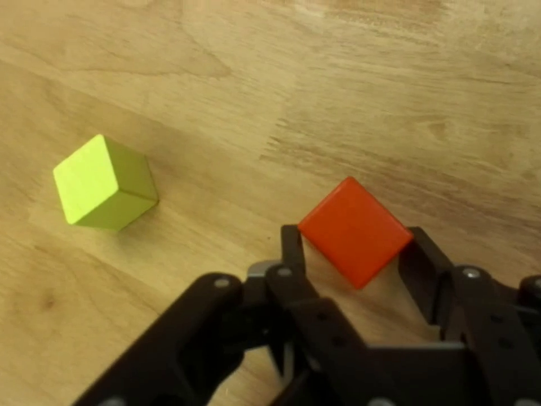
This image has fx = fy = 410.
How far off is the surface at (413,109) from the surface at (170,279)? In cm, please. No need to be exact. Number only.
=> 14
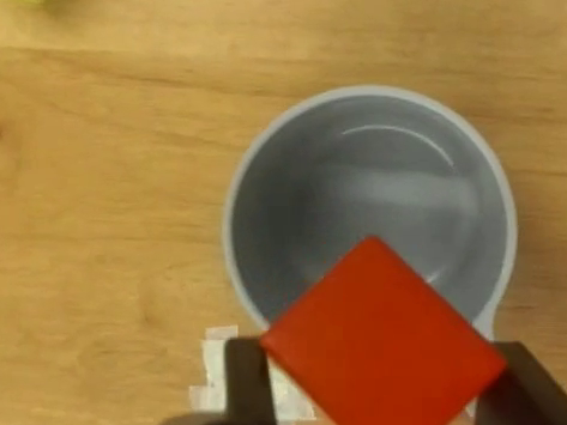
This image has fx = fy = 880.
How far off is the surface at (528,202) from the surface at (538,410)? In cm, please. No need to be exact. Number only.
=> 18
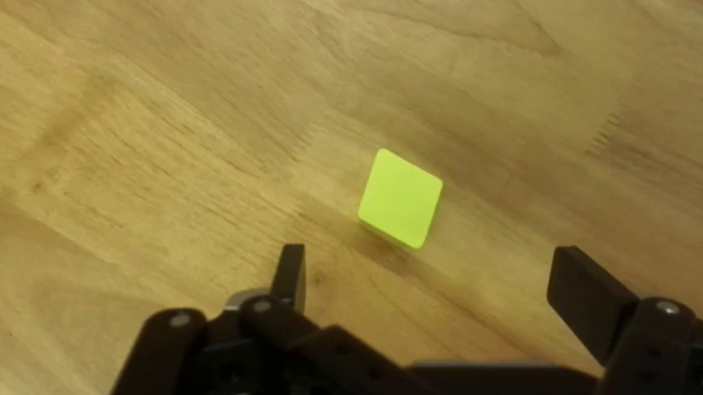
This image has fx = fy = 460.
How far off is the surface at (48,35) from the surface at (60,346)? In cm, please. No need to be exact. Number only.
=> 15
